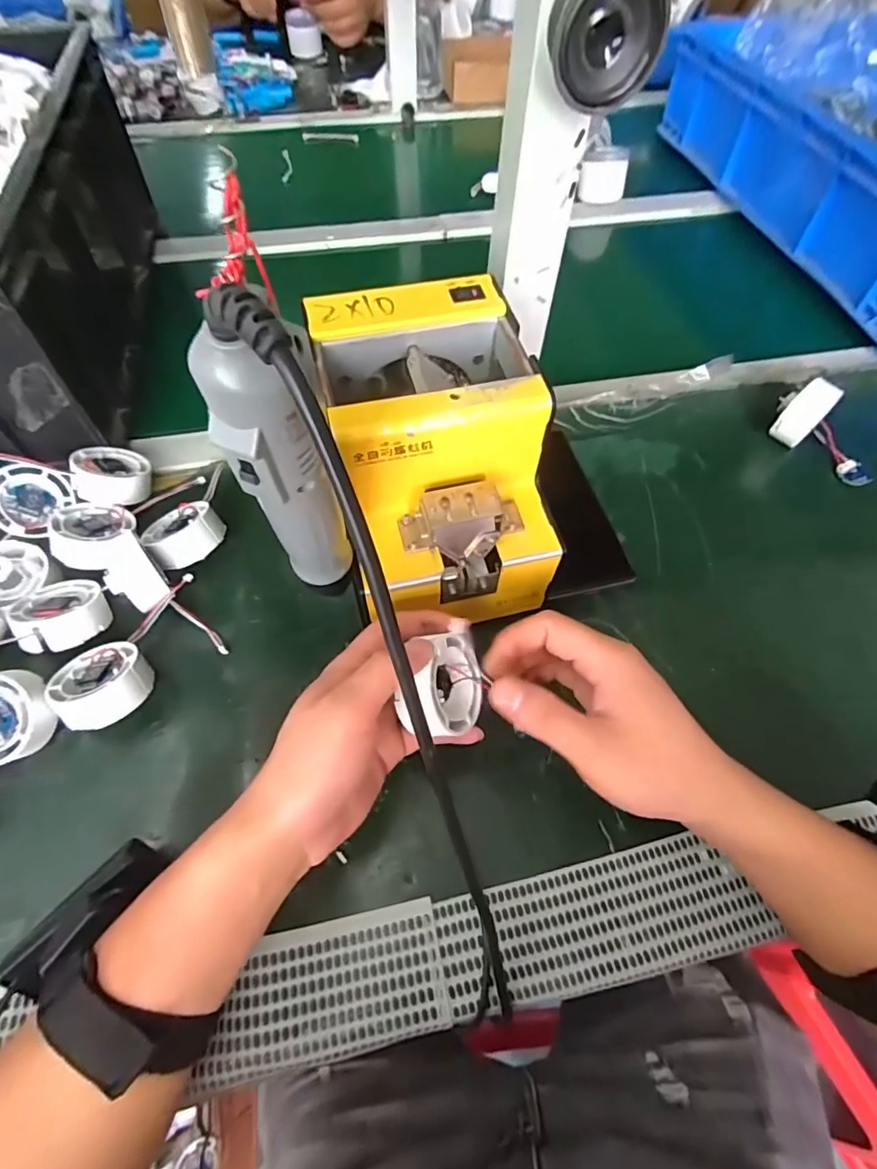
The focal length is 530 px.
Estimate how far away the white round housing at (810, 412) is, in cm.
45.5
